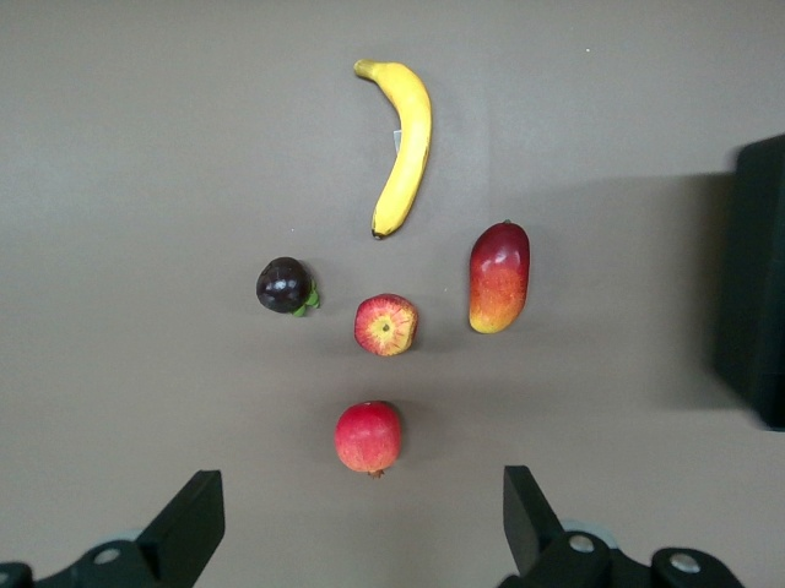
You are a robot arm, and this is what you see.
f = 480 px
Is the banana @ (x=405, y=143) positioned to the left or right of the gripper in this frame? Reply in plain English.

Hmm, right.

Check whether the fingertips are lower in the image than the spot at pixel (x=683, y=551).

No.

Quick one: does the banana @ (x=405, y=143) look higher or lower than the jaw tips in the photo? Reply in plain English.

The banana @ (x=405, y=143) is higher in the photo.

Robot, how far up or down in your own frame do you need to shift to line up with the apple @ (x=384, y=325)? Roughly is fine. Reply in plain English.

Looks like 5 mm up.

